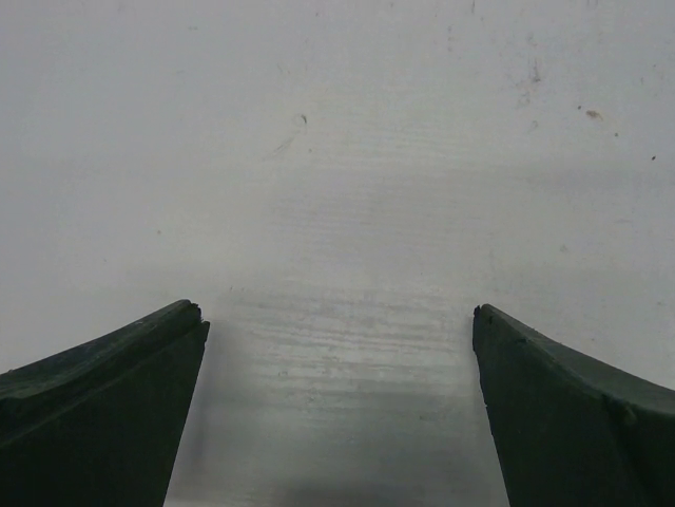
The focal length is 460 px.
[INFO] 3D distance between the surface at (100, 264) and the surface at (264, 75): 10.4 cm
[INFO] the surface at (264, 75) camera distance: 20.2 cm
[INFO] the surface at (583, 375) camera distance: 8.3 cm
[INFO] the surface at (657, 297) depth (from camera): 15.3 cm
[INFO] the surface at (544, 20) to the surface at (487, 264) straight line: 11.5 cm
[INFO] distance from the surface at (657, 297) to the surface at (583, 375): 9.6 cm
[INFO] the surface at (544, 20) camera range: 19.5 cm
